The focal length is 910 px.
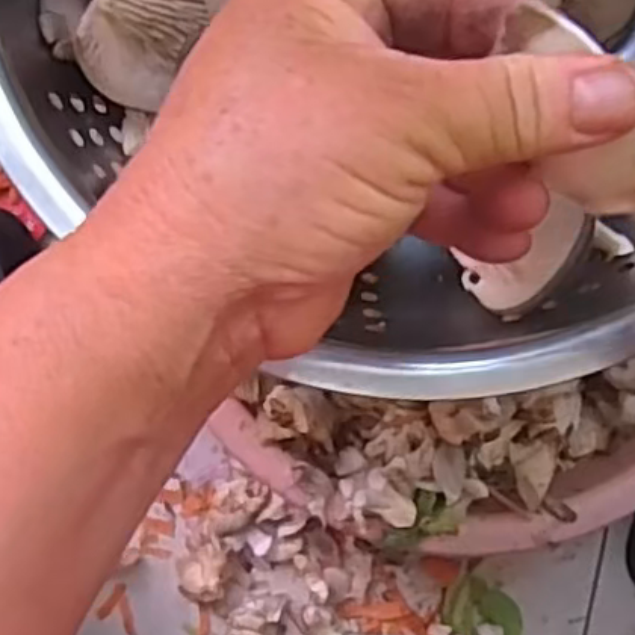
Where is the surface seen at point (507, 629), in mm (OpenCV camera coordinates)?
(149, 246, 715)

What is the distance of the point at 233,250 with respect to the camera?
188mm

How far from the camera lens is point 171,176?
0.190 m

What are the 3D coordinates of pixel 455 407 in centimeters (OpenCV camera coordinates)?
(7.9, 5.2, 52.3)

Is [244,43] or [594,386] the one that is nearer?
[244,43]

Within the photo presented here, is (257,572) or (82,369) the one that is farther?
(257,572)

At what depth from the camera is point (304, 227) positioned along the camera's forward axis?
7.42 inches

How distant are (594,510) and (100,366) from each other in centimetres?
43.2

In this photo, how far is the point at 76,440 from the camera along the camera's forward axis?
18.8 cm

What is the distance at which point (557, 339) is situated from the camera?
0.344 meters

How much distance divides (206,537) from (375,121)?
0.551 meters

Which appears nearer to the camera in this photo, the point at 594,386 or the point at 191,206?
the point at 191,206

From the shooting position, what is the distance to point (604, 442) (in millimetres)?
584

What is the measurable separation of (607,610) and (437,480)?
28.8cm

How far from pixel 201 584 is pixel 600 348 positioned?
16.94 inches

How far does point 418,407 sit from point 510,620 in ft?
0.895

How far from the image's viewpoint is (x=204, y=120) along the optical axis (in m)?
0.190

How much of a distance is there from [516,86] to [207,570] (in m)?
0.553

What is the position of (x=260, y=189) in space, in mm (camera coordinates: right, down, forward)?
(-12, -26, 186)

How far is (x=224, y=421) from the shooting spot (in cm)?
54.1

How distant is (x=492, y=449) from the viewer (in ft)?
1.806

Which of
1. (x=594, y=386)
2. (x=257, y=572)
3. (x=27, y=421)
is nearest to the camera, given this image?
(x=27, y=421)

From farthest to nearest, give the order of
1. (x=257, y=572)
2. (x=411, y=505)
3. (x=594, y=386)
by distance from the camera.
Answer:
(x=257, y=572)
(x=594, y=386)
(x=411, y=505)
